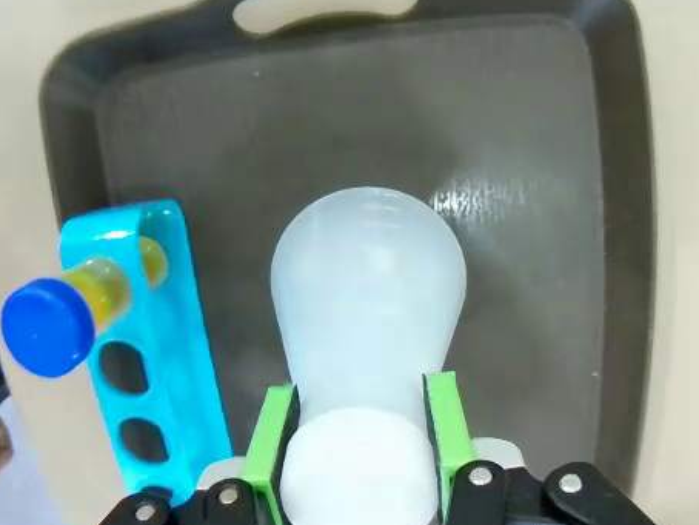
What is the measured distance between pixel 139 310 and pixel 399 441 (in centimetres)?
14.9

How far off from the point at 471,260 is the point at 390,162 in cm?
6.3

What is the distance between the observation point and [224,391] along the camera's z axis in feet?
0.97

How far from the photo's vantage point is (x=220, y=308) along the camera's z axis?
0.928ft

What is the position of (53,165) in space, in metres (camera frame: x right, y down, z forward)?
(-0.141, -0.047, 0.239)

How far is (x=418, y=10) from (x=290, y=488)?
214 mm

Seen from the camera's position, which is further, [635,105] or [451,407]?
[635,105]

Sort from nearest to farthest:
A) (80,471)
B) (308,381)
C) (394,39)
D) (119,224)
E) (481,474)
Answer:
(481,474)
(308,381)
(119,224)
(394,39)
(80,471)

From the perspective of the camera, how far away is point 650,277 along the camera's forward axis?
0.24 metres

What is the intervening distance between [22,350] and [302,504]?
11.8cm

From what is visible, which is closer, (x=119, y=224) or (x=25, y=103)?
(x=119, y=224)

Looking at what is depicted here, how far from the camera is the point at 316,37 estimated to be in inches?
9.80

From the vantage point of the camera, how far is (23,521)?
146.8cm

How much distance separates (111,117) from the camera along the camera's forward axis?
0.26 metres

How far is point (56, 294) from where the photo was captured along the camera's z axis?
0.550ft

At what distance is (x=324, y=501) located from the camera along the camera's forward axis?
0.375ft

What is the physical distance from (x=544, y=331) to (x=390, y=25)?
17.1 centimetres

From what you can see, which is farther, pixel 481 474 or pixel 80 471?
pixel 80 471

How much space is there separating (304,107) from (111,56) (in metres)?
0.10

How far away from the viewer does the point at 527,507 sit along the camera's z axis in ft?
0.32

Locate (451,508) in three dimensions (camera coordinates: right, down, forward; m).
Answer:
(0.019, 0.045, 0.095)

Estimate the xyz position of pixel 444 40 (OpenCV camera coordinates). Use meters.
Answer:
(0.046, -0.104, 0.247)

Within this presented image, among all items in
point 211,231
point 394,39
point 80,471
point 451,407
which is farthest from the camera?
point 80,471
